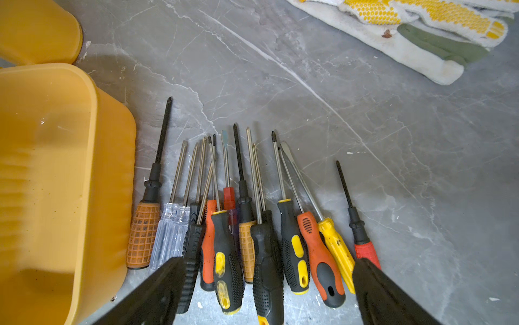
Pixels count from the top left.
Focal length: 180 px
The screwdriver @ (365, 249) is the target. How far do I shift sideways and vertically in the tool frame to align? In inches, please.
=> It's 3.9 inches to the right and 2.6 inches down.
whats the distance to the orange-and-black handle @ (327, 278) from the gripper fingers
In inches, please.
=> The gap is 4.2 inches.
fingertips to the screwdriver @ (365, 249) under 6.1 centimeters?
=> nope
